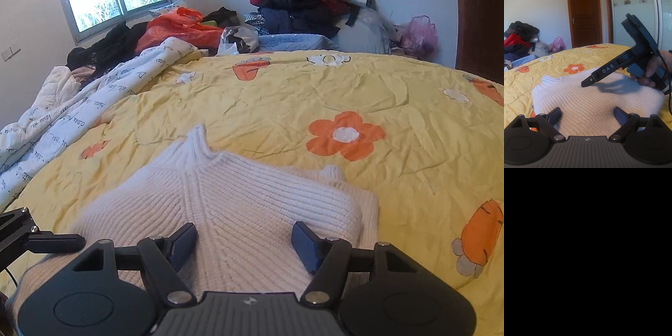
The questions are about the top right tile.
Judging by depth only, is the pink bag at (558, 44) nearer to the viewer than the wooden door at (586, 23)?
Yes.
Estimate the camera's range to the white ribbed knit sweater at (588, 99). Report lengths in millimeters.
The depth is 157 mm.
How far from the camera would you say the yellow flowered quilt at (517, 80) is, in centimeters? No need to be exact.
Maybe 37 cm.
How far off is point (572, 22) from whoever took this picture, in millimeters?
I'd estimate 2025 mm.
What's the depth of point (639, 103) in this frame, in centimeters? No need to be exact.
14 cm.
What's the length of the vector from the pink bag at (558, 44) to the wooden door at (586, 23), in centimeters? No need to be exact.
Estimated: 98 cm.
